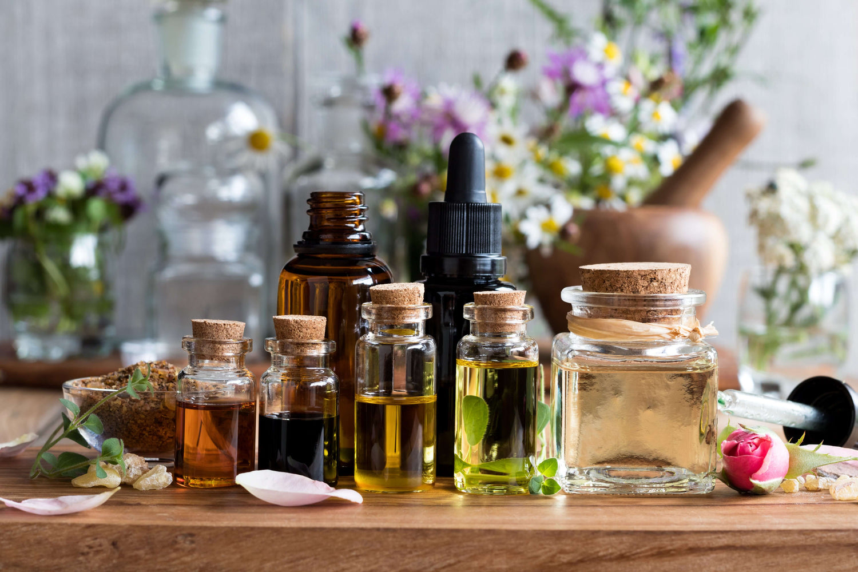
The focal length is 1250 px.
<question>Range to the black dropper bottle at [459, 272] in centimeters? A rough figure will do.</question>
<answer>About 36 centimeters.</answer>
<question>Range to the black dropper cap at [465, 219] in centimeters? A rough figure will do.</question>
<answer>About 36 centimeters.</answer>
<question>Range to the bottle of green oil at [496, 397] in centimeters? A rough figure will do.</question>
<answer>About 35 centimeters.</answer>
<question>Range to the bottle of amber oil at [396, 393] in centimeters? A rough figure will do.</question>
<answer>About 35 centimeters.</answer>
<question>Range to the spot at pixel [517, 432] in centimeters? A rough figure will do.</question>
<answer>About 35 centimeters.</answer>
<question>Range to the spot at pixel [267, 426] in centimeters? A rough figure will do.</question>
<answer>About 35 centimeters.</answer>
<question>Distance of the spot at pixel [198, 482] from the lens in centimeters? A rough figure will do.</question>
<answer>It's about 35 centimeters away.</answer>
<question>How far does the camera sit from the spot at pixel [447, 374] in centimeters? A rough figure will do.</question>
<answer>It's 36 centimeters away.</answer>
